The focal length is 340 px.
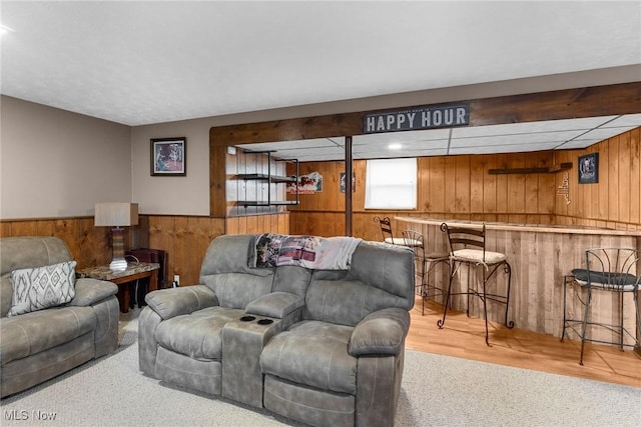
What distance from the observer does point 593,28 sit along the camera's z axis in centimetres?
214

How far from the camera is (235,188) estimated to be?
4613mm

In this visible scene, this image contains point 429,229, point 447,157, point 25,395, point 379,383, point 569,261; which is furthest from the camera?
point 447,157

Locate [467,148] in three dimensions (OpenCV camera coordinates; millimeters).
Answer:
(2247, -997, 5188)

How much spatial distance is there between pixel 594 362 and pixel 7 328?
4.58 m

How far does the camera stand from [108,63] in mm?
2689

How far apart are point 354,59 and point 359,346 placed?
2078mm

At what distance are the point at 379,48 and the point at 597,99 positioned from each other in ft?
6.37

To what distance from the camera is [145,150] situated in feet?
15.7

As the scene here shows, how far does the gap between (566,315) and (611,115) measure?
75.7 inches

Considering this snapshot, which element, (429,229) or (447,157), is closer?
(429,229)

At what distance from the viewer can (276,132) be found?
4035 millimetres

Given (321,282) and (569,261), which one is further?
(569,261)

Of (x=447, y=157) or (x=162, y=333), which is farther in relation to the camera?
(x=447, y=157)

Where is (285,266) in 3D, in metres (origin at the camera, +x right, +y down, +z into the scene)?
(-0.30, 0.46, 2.95)

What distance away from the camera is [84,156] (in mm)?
4184

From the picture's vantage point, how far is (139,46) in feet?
7.86

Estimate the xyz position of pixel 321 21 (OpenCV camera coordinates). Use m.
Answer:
(0.00, -1.17, 2.07)

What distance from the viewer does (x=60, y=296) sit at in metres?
2.87

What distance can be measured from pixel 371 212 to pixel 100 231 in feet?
15.6

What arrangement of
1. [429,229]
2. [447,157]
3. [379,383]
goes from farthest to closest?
[447,157] > [429,229] > [379,383]

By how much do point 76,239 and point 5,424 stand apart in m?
2.49

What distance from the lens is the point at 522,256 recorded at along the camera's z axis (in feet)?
11.8
